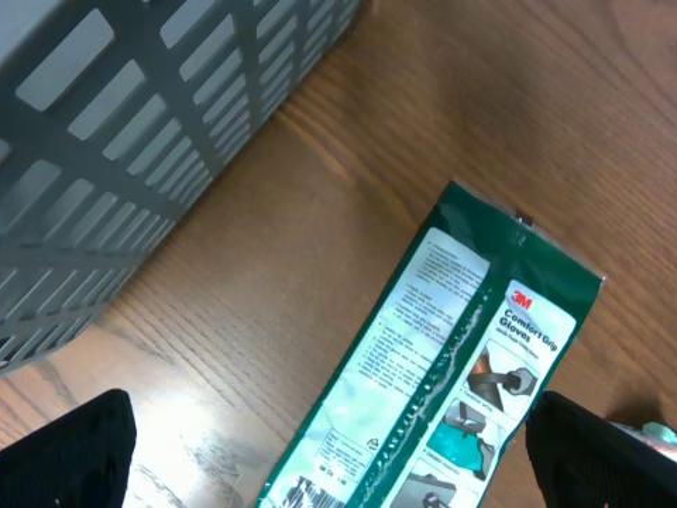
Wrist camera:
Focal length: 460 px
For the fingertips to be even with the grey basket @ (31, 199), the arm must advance 5.1 cm.
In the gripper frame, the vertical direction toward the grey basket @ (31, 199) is up.
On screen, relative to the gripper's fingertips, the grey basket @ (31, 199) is higher.
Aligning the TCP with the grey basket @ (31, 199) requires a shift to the left.
